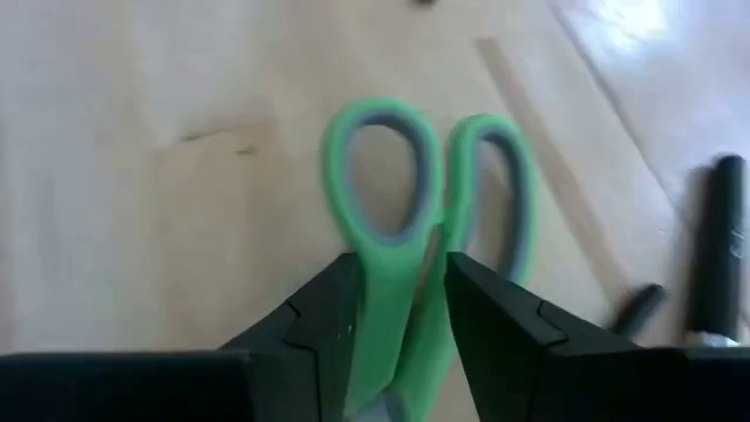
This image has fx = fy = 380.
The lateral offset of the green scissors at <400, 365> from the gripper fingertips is 3mm to the left.
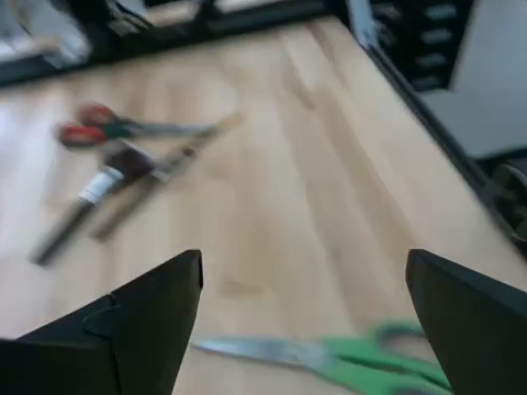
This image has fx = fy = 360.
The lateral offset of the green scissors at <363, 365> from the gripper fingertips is 49mm to the right.
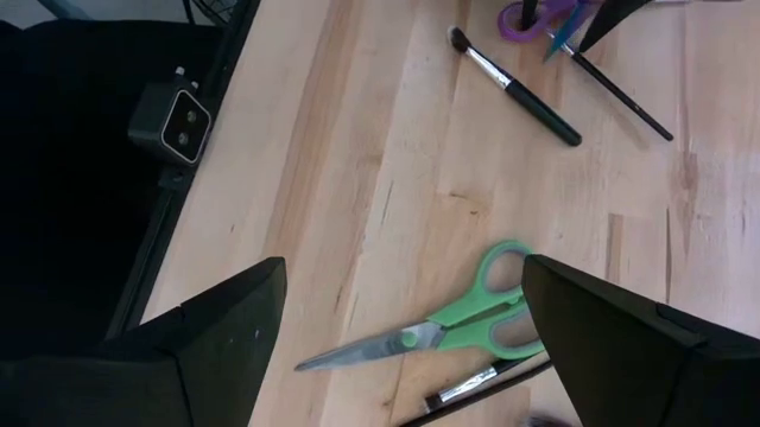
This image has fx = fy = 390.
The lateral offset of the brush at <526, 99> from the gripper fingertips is 106mm to the right.
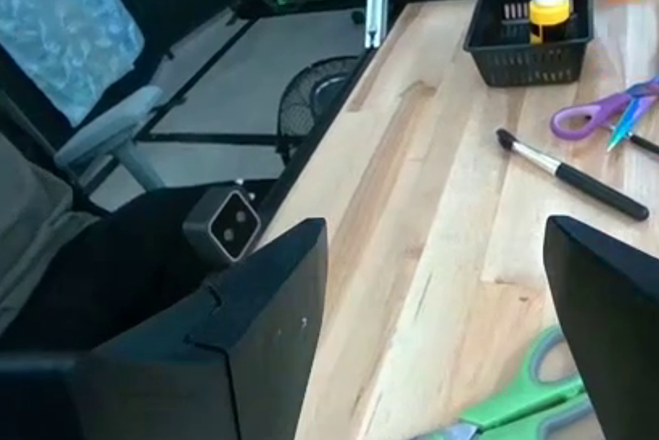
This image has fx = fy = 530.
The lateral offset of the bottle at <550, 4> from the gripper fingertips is 116mm to the right.
